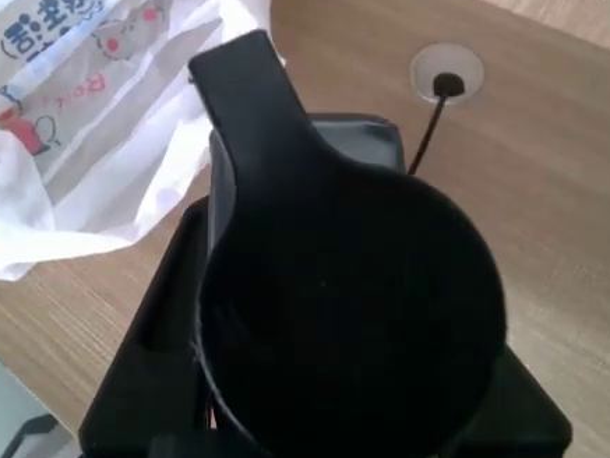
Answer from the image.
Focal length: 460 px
[request] How far back from the lens is the surface at <573, 4>?
[reply] around 37.3 cm
[request] What's the depth of the surface at <32, 196> in this frame?
[reply] around 36.3 cm
[request] From the camera, how far is the surface at <64, 201>?
[reply] around 36.3 cm
[request] Give me the depth of the surface at <592, 172>.
[reply] around 35.9 cm
[request] Estimate how far from the lens the surface at <533, 204> is.
[reply] around 35.3 cm
[request] What's the depth of the surface at <553, 53> in this frame?
[reply] around 39.1 cm
